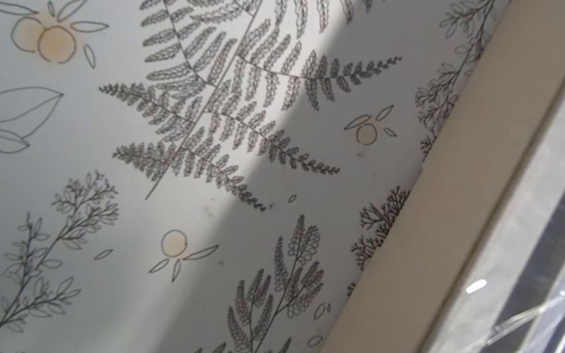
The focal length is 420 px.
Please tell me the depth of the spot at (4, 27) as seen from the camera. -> The camera is 14.2 centimetres from the spot at (4, 27).
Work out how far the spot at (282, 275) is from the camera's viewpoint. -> I'd say 15.0 centimetres.
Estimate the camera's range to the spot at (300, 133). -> That's 14.6 centimetres.
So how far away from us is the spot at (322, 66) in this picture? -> About 14.4 centimetres from the camera.
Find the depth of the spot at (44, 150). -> The depth is 14.6 centimetres.
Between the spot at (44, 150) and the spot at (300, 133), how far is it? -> My estimate is 7.9 centimetres.
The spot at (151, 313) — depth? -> Maybe 15.1 centimetres.
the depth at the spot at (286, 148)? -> Roughly 14.7 centimetres from the viewpoint.
